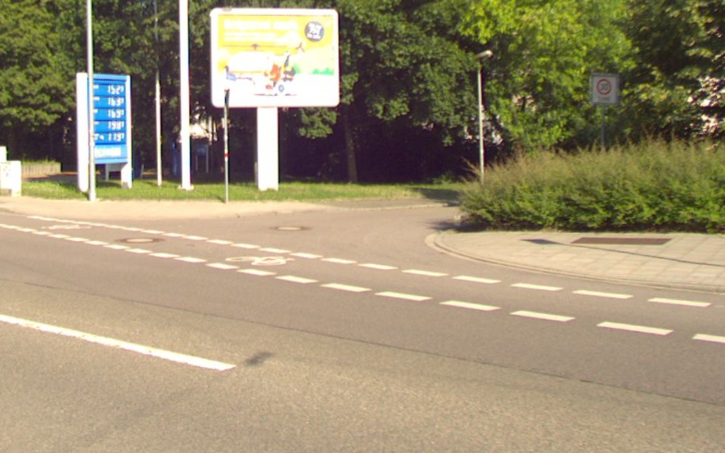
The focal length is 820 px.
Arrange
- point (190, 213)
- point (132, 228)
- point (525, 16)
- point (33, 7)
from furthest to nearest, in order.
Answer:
point (33, 7) > point (525, 16) > point (190, 213) > point (132, 228)

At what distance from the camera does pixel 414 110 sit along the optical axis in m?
27.6

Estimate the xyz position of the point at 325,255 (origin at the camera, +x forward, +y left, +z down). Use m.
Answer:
(12.44, 0.58, 0.42)

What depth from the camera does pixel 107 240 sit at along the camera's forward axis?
13.8 metres

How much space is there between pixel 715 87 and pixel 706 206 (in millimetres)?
5800

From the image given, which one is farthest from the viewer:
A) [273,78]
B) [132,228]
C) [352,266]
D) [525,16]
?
[525,16]

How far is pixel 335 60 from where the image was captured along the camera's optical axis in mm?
24481

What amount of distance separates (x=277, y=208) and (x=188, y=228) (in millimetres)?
4848

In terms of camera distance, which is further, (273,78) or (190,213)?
(273,78)

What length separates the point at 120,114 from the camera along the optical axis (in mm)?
23741

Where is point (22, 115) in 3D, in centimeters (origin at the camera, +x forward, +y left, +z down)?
(3995, 1759, -544)

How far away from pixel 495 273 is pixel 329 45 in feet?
48.6

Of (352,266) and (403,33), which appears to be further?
(403,33)

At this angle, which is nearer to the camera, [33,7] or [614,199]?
[614,199]

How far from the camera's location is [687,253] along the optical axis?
39.3ft

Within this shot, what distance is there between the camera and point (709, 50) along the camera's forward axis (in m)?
17.3

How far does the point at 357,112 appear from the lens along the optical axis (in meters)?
31.0

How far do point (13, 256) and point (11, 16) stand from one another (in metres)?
32.1

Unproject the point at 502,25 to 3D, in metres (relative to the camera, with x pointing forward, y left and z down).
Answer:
(27.53, -4.50, -6.38)

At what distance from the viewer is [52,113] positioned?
135 feet

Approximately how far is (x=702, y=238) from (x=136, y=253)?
8.32 metres

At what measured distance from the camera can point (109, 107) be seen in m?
23.3

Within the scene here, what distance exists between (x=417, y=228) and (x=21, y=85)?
29.1m
